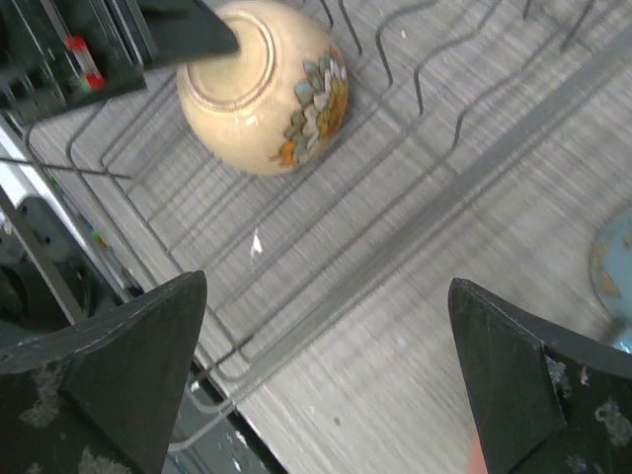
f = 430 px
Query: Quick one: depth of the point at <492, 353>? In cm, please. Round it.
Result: 11 centimetres.
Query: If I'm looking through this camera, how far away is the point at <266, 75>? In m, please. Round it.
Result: 0.24 metres.
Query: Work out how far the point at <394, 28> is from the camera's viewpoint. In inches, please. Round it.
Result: 12 inches.
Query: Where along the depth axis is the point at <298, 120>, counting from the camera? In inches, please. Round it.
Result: 10 inches.
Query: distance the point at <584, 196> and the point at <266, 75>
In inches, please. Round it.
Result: 8 inches.
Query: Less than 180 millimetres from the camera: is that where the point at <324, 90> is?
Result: No.
